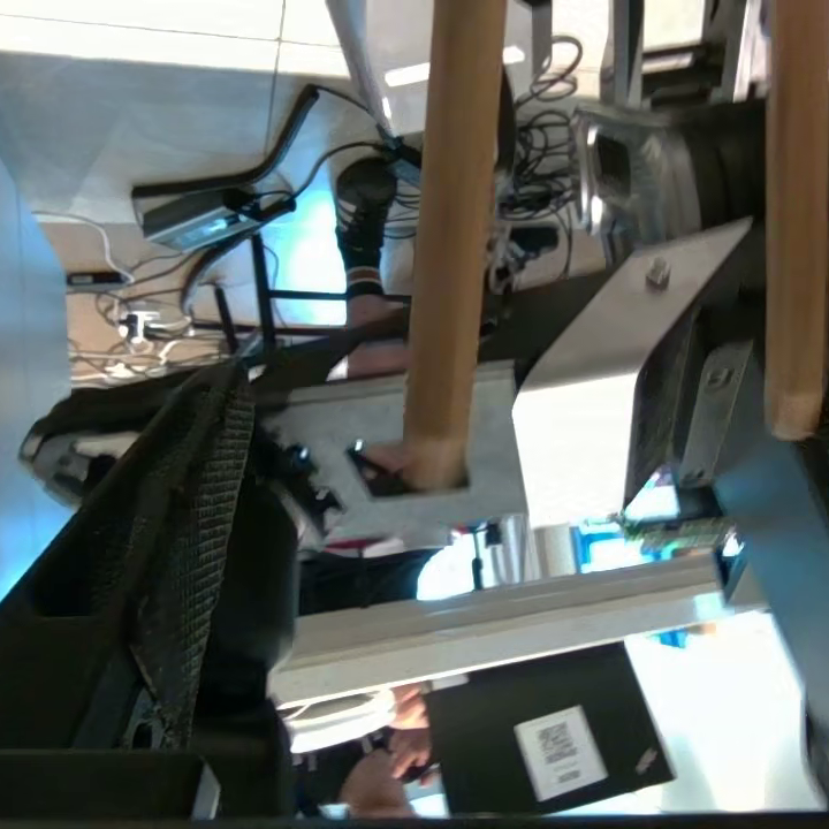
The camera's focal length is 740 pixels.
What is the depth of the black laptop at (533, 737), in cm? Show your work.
Physical span ~ 29.2 cm
Edge pixels: (438, 761), (646, 709)
Span in the image = sqrt((646 - 438)**2 + (761 - 709)**2) = 214 px
Depth = focal length * physical span / span in the image = 740 * 29.2 / 214 = 101.0 cm
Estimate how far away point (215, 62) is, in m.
1.02
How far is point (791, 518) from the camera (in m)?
0.29
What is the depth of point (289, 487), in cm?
34.8
